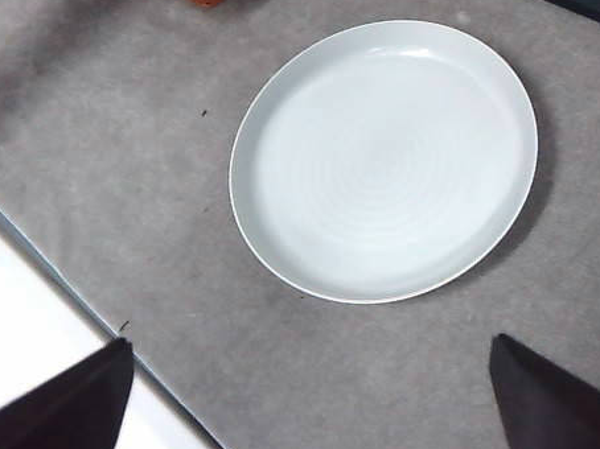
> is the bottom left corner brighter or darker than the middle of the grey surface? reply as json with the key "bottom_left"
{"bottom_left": "brighter"}
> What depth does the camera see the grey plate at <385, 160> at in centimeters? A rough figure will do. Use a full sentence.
The grey plate at <385, 160> appears at a camera distance of 36 centimeters.
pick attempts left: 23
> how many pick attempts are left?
23 pick attempts
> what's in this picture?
an empty white plate sits on a mottled grey surface, with two dark gripper fingers poking in at the bottom and a bit of something orange at the top edge.
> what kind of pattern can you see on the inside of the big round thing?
it has faint concentric rings around its middle.
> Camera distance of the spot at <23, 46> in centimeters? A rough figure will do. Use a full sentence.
Along the camera's viewing axis, the spot at <23, 46> is 52 centimeters out.
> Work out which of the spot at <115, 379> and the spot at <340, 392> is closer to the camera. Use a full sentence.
In the comparison between the spot at <115, 379> and the spot at <340, 392>, the closer to the camera is the spot at <115, 379>.
